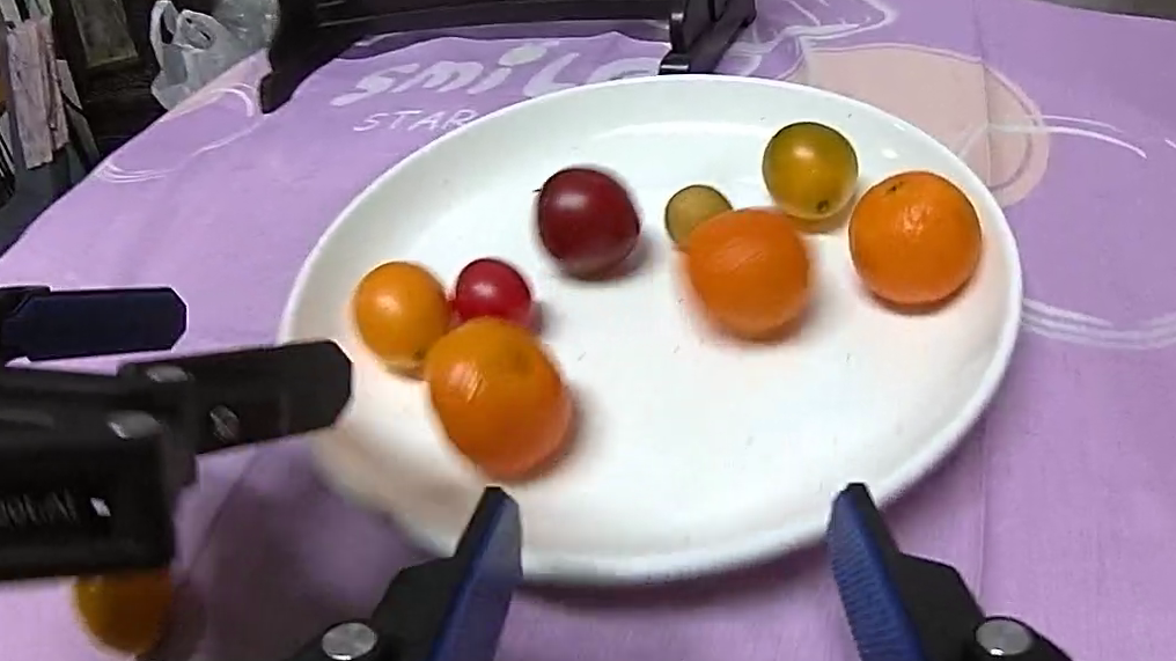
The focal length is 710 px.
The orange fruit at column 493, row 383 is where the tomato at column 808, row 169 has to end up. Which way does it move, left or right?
left

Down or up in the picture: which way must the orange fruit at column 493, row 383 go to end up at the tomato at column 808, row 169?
up

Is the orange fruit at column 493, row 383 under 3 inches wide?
Yep.

